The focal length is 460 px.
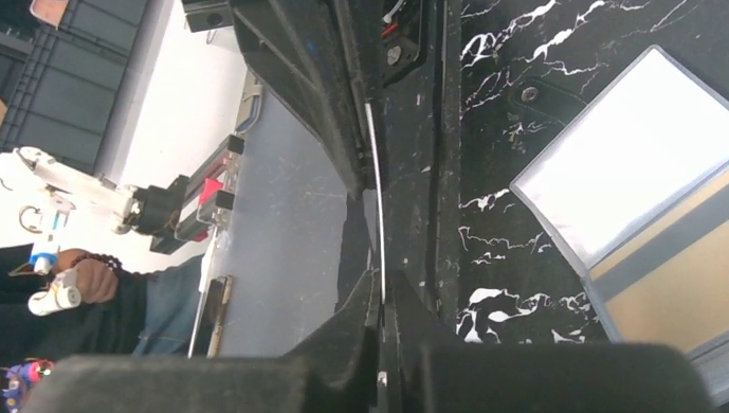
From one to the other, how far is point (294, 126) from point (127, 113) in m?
1.868

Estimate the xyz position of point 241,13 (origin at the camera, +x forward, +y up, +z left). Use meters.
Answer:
(0.163, 0.067, 0.042)

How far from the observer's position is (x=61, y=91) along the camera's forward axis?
2082 mm

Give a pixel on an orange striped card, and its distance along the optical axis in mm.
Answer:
(724, 268), 162 mm

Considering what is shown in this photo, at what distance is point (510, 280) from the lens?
0.271 meters

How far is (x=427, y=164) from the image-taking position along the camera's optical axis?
14.81 inches

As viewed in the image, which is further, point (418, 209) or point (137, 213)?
point (137, 213)

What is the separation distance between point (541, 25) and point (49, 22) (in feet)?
8.146

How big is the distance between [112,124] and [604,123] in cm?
233.5

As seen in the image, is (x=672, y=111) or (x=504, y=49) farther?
(x=504, y=49)

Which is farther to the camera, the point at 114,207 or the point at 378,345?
the point at 114,207

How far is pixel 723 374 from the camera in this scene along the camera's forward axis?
0.155 metres

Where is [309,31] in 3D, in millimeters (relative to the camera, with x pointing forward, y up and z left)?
(134, 50, 16)

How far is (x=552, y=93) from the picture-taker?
0.284 m

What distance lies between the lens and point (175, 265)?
40.62 inches

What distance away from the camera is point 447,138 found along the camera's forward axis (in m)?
0.365

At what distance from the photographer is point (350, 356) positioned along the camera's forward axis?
7.7 cm

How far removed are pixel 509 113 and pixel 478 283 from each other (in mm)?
118
